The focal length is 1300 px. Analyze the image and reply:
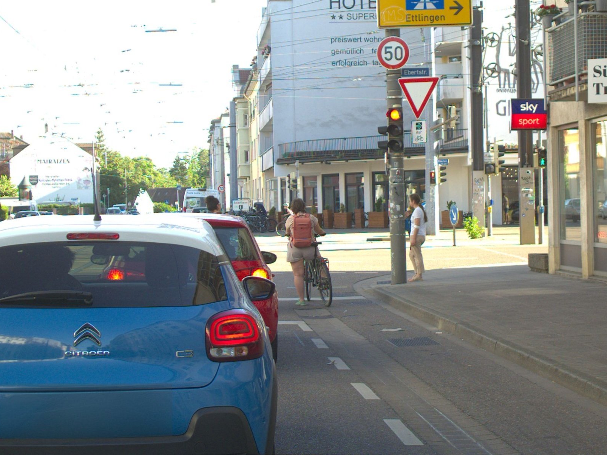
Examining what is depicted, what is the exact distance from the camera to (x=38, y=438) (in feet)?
18.2

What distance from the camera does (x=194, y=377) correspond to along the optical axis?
5.65 metres

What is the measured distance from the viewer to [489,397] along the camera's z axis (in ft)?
34.0

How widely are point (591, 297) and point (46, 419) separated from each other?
43.1ft

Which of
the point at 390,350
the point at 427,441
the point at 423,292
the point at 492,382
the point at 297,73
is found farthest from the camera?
the point at 297,73

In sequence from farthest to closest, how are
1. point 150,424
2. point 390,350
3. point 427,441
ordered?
point 390,350 > point 427,441 > point 150,424

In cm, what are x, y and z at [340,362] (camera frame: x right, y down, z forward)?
(37, 134, 1296)

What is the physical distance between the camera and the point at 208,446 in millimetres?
5537

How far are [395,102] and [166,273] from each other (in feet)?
227

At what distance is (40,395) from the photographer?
18.2 feet

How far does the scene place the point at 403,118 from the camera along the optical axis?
74.4 m

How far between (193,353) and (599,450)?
3.51 meters

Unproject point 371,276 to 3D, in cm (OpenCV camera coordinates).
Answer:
(140, 101, 2673)

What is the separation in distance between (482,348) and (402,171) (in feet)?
184

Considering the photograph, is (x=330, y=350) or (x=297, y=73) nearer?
(x=330, y=350)

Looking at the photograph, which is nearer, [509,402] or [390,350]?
[509,402]

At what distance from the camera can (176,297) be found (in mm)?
5685

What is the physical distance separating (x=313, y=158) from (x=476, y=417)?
61.1 m

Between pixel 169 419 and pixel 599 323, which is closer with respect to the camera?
pixel 169 419

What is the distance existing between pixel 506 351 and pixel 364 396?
2906mm

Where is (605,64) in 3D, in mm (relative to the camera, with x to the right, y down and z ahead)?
(4138, -2221, 17882)

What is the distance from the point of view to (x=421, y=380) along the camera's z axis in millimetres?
11545

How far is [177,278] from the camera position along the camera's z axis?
225 inches
